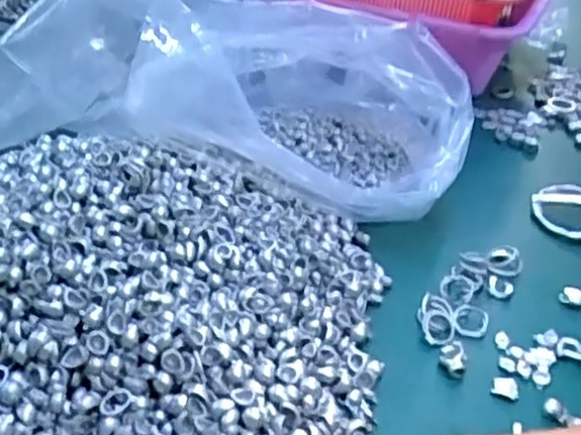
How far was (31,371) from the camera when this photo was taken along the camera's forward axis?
348 millimetres

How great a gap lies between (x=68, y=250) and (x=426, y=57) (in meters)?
0.27

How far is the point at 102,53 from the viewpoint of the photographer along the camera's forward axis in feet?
2.10

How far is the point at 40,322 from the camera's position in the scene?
360mm

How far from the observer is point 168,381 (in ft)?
1.18

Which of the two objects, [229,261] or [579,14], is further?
[579,14]

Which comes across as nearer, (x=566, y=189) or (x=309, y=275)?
(x=309, y=275)

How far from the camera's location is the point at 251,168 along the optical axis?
48.8 cm

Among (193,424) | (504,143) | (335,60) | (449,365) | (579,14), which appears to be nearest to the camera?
(193,424)

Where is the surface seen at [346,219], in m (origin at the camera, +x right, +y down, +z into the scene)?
(0.038, 0.001, 0.494)

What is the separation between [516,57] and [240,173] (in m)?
0.35

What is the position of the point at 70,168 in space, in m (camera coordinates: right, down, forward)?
(-0.133, -0.030, 0.440)

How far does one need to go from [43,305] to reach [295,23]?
25.4 cm

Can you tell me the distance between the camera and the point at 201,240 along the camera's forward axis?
424 millimetres

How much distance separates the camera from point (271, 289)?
1.370 feet

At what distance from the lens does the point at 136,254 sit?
1.355 ft

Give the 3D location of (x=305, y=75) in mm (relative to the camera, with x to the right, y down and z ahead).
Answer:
(13, -121, 617)

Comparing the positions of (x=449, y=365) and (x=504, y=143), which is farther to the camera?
(x=504, y=143)

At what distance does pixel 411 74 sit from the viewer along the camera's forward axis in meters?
0.52

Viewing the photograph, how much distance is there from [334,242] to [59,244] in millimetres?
176

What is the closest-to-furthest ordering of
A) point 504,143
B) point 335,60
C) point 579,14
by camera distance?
point 335,60 → point 504,143 → point 579,14

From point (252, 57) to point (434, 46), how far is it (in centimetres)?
12.9

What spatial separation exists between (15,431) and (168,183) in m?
0.18
